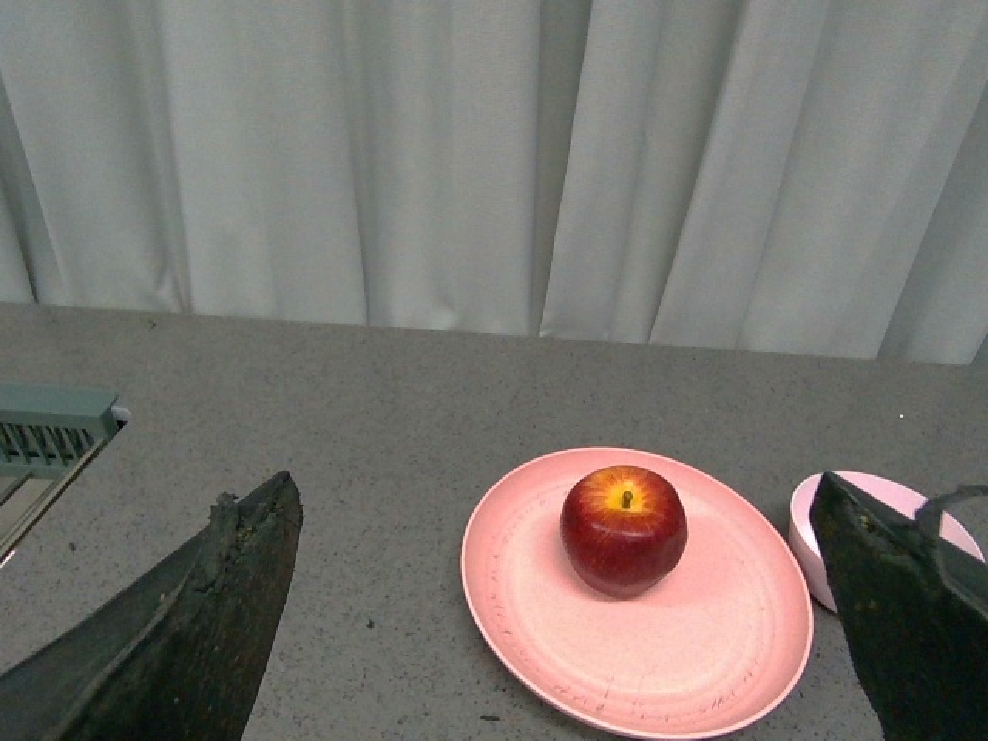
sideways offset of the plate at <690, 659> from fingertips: 11 cm right
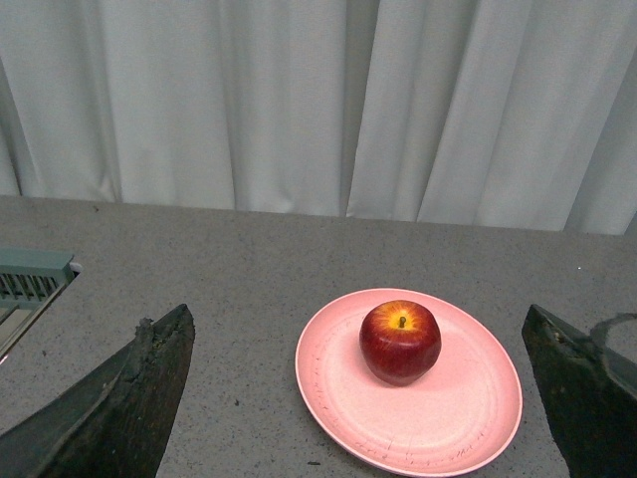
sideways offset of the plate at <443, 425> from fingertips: 11 cm right
